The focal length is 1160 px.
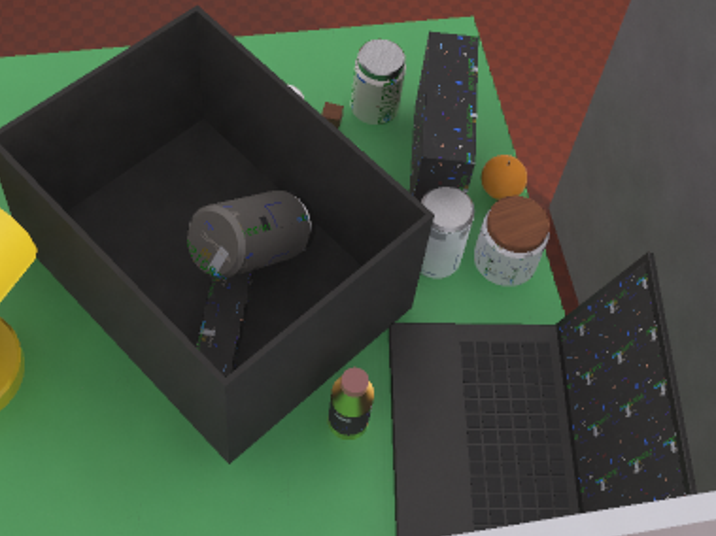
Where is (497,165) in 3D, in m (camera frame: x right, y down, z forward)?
(0.183, -0.135, 1.508)

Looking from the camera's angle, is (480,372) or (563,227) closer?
(480,372)

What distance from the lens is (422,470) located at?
134.1cm

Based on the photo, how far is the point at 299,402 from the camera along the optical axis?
1.379 meters

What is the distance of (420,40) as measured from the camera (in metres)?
1.674

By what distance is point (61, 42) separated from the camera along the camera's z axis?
94.10 inches

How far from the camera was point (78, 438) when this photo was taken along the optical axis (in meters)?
1.343

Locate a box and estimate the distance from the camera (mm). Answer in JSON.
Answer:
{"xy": [444, 116], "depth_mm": 1404}

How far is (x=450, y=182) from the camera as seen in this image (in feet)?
4.633

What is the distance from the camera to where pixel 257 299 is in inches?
56.84

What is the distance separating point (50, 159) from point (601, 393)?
27.59 inches

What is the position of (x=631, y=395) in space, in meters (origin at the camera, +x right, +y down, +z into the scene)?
(0.300, 0.139, 1.275)

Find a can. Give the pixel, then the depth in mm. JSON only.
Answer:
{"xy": [446, 231], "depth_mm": 1376}

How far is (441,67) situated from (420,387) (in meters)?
0.399

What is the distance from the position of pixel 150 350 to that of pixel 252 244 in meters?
0.161

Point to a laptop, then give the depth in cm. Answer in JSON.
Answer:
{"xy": [537, 414], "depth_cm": 138.6}

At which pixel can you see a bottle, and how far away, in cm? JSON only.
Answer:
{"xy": [350, 404], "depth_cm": 128.8}

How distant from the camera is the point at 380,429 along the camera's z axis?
1375 millimetres

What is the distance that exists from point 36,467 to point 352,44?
732 mm
